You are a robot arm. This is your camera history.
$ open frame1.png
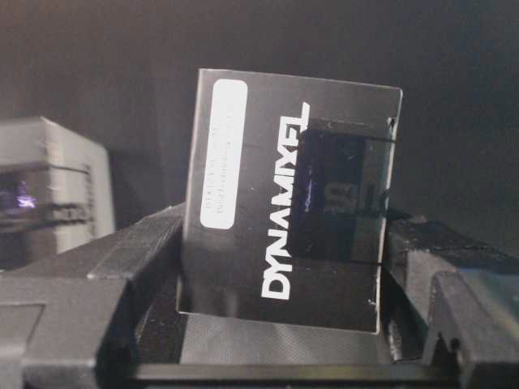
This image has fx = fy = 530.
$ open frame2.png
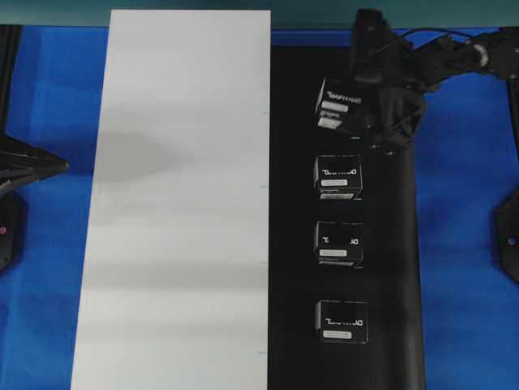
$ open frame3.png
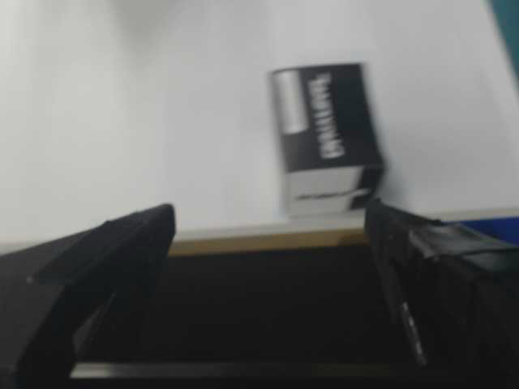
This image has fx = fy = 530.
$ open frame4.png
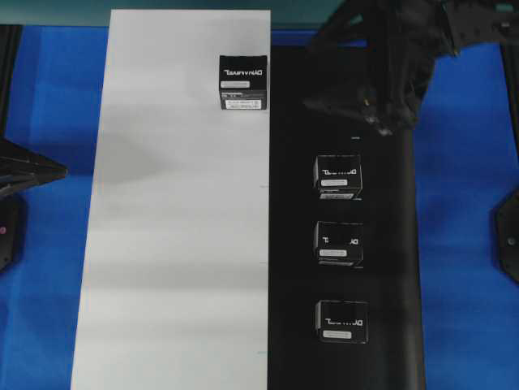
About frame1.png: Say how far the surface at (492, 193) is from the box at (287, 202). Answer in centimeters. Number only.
13.0
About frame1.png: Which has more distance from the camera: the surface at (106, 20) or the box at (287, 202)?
surface at (106, 20)
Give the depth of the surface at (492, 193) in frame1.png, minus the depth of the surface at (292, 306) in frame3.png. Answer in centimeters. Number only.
-16.1
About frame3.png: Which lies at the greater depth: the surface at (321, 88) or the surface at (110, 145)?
surface at (110, 145)
